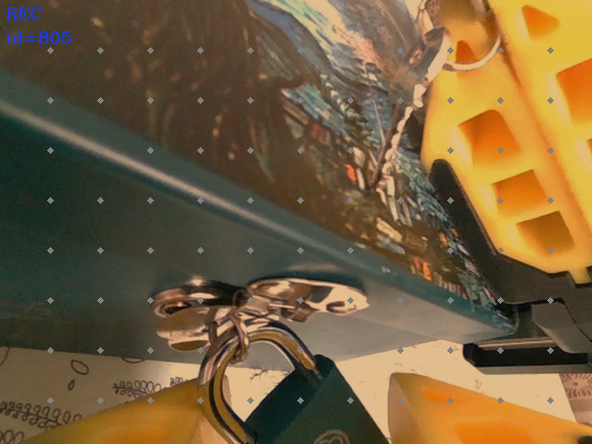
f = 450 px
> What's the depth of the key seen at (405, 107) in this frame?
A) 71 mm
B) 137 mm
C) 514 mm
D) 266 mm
A)
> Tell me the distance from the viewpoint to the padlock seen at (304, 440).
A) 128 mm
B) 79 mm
B)
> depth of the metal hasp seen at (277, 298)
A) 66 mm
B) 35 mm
A)
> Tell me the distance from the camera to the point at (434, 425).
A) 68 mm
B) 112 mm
A)
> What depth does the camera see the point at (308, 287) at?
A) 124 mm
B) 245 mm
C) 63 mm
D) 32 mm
C)
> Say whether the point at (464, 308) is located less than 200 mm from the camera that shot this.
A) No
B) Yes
B)
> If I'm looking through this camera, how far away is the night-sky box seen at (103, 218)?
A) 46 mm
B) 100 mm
A)
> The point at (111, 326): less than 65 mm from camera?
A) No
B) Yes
A)
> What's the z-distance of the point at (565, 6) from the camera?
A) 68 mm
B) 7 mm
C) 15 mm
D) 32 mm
A)
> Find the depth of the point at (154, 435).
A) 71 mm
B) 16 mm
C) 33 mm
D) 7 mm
A)
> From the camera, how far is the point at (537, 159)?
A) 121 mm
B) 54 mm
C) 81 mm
C)
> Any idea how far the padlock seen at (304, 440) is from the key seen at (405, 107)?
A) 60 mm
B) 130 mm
A)
